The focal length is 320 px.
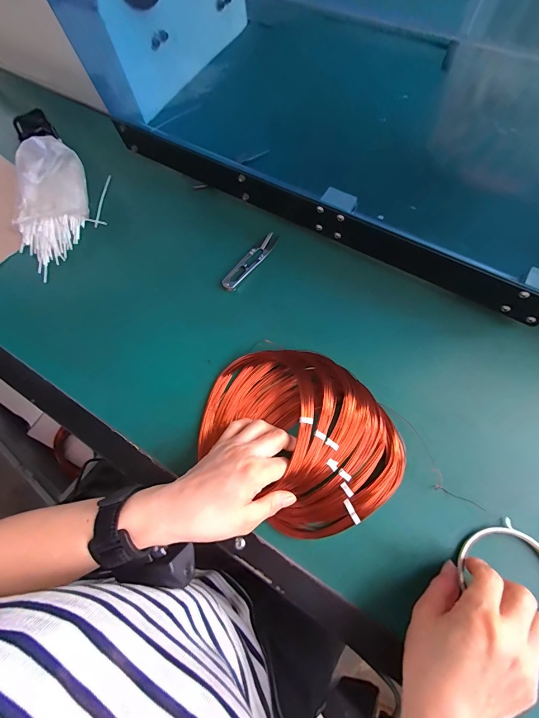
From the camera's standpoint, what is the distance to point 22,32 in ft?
1.572

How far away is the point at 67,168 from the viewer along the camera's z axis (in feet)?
1.590

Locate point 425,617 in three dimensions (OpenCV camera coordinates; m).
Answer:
(0.121, 0.201, 0.250)

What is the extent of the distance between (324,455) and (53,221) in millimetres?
482

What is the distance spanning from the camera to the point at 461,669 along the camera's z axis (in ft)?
0.713

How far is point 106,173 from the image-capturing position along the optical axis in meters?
0.500

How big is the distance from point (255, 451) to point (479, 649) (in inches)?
8.01

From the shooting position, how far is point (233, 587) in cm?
40.1

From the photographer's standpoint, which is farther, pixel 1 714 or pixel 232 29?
pixel 232 29

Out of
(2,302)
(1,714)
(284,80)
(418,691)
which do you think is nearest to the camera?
(1,714)

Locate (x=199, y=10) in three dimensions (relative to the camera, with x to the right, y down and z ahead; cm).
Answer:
(-11.2, -56.0, 51.8)

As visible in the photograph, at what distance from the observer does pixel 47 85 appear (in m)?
0.530

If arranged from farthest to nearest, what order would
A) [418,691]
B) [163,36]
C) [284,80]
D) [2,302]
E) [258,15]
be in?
[258,15] > [284,80] > [163,36] > [2,302] > [418,691]

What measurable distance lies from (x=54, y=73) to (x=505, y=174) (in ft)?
2.267

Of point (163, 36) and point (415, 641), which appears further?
point (163, 36)

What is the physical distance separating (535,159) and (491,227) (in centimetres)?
8.7

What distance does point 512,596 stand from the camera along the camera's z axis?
245 millimetres

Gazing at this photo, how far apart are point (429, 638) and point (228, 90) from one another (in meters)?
0.744

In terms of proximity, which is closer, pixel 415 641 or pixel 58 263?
pixel 415 641

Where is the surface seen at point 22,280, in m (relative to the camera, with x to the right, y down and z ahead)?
(-0.343, -0.109, 0.448)

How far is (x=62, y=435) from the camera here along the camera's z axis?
3.080 feet

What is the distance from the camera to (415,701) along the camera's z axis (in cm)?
22.4

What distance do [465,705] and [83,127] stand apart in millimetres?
795
